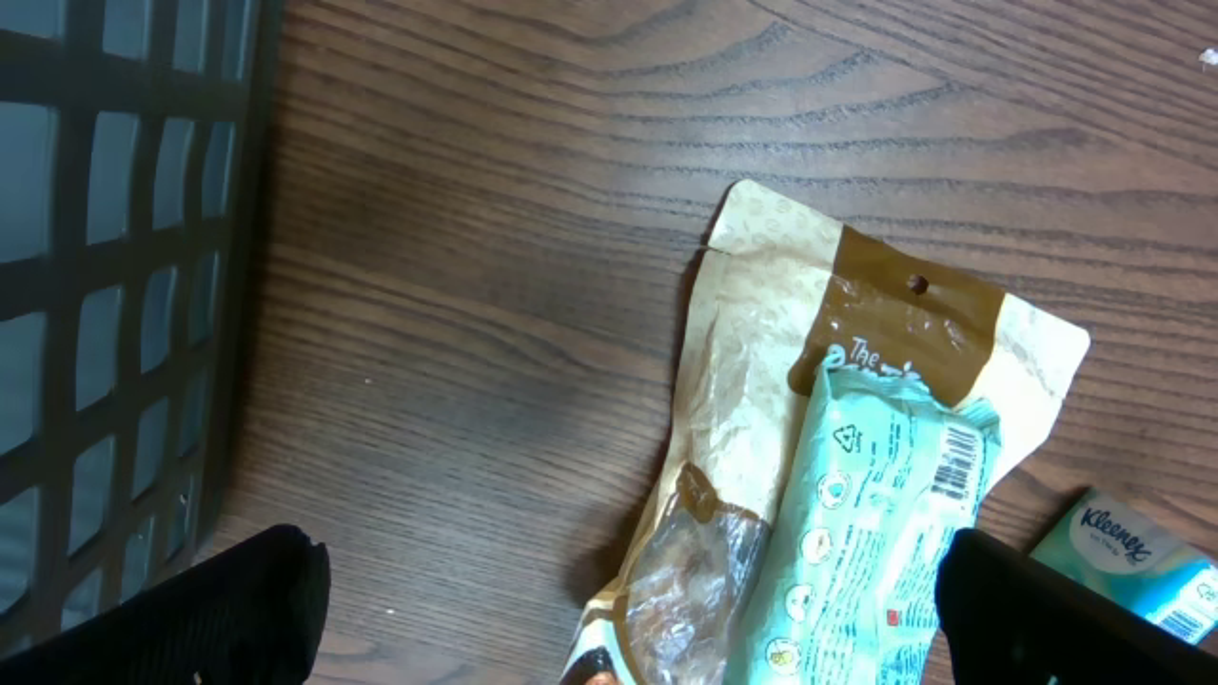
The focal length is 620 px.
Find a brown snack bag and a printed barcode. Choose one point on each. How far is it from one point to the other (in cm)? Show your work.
Brown snack bag: pixel (809, 292), depth ≈ 21.5 cm
Printed barcode: pixel (958, 459), depth ≈ 21.4 cm
Gap across the image ≈ 7.8 cm
Depth gap = 21.5 - 21.4 = 0.1 cm
Distance = √(gap across the image² + depth gap²) = √(7.8² + 0.1²) = 7.8 cm
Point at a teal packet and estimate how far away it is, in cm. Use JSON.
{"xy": [895, 455], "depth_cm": 20.6}
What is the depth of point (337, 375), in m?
0.237
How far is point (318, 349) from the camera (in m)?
0.234
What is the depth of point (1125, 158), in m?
0.222
